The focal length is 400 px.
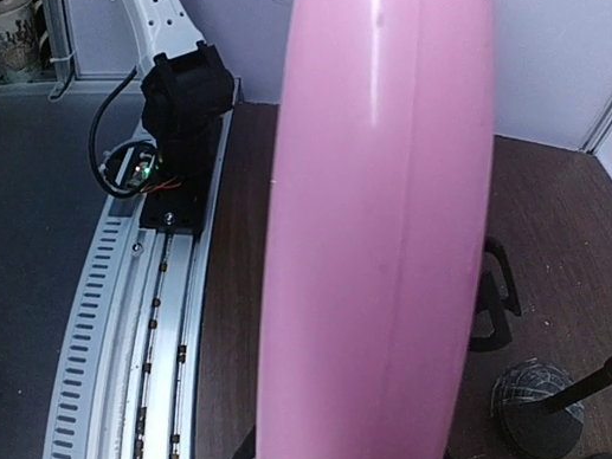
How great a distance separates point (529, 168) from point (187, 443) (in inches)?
24.14

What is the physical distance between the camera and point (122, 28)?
518 millimetres

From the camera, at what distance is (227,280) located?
0.384 metres

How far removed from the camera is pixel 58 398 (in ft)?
0.917

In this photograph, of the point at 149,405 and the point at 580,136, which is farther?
the point at 580,136

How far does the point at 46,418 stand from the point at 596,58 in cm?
93.1

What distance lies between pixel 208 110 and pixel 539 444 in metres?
0.370

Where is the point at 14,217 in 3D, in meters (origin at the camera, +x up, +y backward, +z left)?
(0.013, -0.384, 0.340)

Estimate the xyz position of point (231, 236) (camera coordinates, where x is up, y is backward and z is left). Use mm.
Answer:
(-7, -418, 78)

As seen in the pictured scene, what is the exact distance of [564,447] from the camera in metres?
0.064

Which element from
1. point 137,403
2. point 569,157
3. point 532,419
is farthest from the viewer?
point 569,157

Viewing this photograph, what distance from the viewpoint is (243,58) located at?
58.3cm

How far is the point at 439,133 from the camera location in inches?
1.90

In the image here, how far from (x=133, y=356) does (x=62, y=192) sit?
22.8 cm

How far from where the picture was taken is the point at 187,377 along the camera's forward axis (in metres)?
0.317

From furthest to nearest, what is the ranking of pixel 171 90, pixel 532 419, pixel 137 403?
1. pixel 171 90
2. pixel 137 403
3. pixel 532 419

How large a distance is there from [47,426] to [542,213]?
645 millimetres

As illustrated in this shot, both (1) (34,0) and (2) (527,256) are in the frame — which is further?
(1) (34,0)

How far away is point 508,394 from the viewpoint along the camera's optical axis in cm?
32.0

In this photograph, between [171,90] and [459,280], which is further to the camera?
[171,90]

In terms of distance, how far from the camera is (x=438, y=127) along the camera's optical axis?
0.048 meters

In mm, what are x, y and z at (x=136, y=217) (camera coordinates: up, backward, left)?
(13, -412, 184)

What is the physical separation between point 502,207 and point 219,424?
443mm
